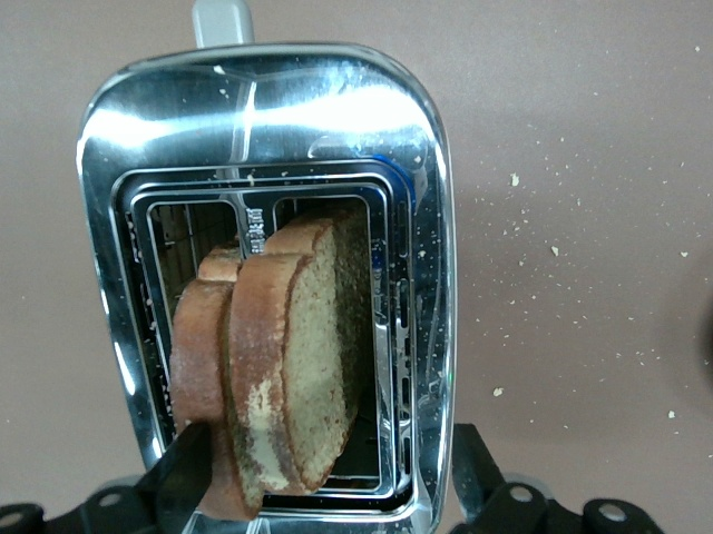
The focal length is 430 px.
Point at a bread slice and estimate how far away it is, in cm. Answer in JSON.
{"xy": [301, 308], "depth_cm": 14.8}
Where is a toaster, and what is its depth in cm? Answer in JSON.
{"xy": [208, 145], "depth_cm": 15.9}
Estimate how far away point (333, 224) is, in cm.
17.8
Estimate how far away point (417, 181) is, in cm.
15.7
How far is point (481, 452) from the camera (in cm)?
12.9
